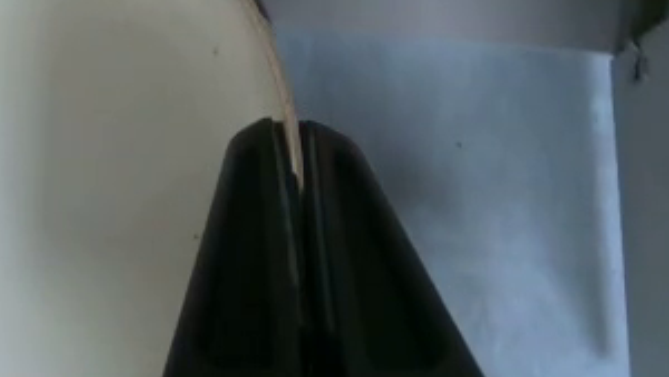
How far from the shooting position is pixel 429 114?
975 mm

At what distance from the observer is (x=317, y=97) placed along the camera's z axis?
3.255ft

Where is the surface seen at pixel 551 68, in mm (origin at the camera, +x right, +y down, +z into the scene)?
(266, -151, 950)

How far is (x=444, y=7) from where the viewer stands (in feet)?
2.60

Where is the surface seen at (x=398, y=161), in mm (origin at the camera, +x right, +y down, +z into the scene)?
(80, -37, 983)

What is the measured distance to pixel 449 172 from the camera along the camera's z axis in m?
0.97

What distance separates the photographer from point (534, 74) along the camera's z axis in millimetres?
956

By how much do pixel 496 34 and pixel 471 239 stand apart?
295 millimetres

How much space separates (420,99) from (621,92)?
0.882 ft

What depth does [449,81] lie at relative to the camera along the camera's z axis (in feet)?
3.18

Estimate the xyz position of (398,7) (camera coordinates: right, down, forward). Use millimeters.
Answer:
(66, -195, 798)

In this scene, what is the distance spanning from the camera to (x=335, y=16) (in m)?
0.81

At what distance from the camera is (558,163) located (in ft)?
3.13

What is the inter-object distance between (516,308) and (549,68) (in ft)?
1.00

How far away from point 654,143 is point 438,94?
355mm

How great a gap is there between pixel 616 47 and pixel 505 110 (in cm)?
20.7

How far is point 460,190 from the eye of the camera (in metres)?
0.97
